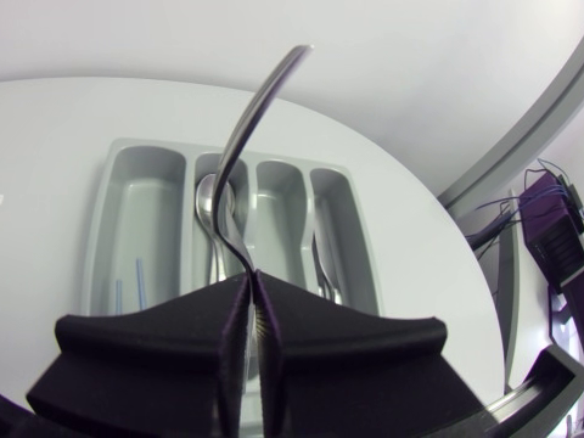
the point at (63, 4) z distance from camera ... 21.2 centimetres.
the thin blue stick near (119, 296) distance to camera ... 22.1 centimetres.
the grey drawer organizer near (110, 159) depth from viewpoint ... 22.5 centimetres.
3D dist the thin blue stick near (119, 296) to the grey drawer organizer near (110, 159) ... 13.6 centimetres.
